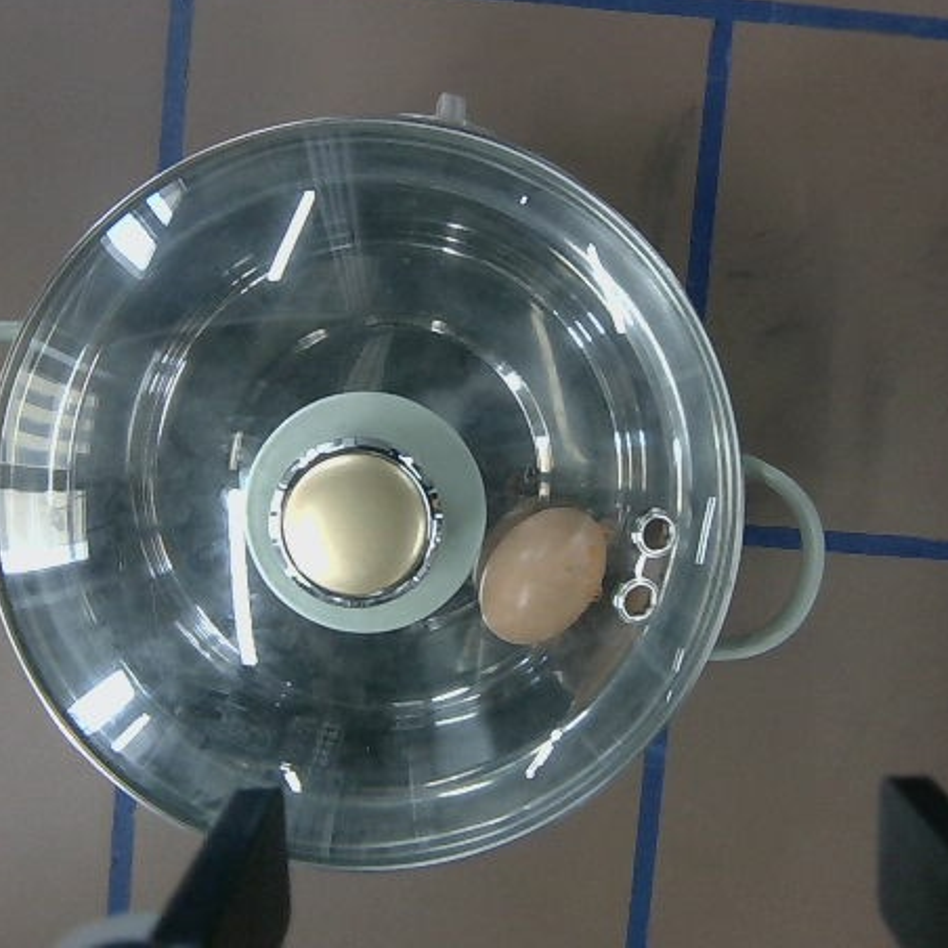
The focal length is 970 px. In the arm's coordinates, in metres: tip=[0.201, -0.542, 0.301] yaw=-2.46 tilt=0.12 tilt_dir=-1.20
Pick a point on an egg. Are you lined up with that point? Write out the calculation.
Egg: at (542, 579)
Where the gripper would land: (516, 611)
Error right in the image ≈ 0.010 m
Error up in the image ≈ 0.012 m
Image right, in the arm's axes = (cos(yaw), sin(yaw)) = (cos(-2.46), sin(-2.46)) = (-0.777, -0.630)
Image up, in the arm's axes = (-sin(yaw), cos(yaw)) = (0.630, -0.777)
Move = error right × image right + error up × image up = 0.010 × (-0.777, -0.630) + 0.012 × (0.630, -0.777) = (0.000, -0.016) m
Goal = tip + move = (0.201, -0.542) + (0.000, -0.016) = (0.201, -0.558) m
Distance to move = √(0.000² + (-0.016)²) = 0.016 m
Lined up (within 0.02 m)? 0.016 < 0.02, so yes
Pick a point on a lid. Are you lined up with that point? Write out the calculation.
Lid: at (363, 502)
Where the gripper would land: (516, 611)
Error right in the image ≈ -0.043 m
Error up in the image ≈ 0.047 m
Image right, in the arm's axes = (cos(yaw), sin(yaw)) = (cos(-2.46), sin(-2.46)) = (-0.777, -0.630)
Image up, in the arm's axes = (-sin(yaw), cos(yaw)) = (0.630, -0.777)
Move = error right × image right + error up × image up = -0.043 × (-0.777, -0.630) + 0.047 × (0.630, -0.777) = (0.063, -0.009) m
Goal = tip + move = (0.201, -0.542) + (0.063, -0.009) = (0.264, -0.551) m
Distance to move = √(0.063² + (-0.009)²) = 0.064 m
Lined up (within 0.02 m)? 0.064 ≥ 0.02, so no
